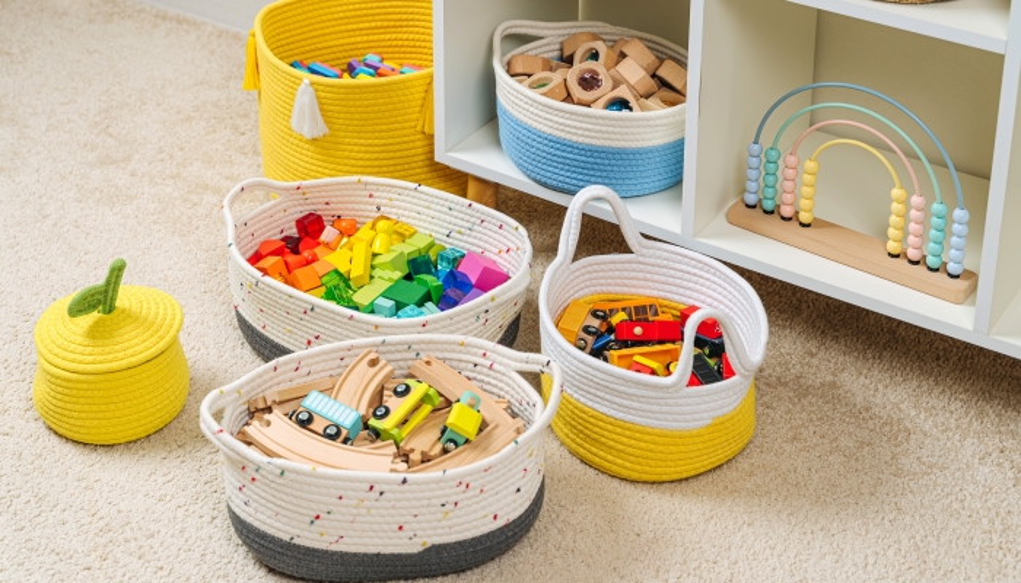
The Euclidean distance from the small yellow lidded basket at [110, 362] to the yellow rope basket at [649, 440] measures 0.58 m.
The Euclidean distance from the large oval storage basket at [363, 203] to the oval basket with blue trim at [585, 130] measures 0.32 m.
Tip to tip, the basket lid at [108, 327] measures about 0.16 m.
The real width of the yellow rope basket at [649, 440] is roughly 0.21 m.
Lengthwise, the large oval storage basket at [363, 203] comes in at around 0.36 m.
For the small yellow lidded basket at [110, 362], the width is 0.18 m.
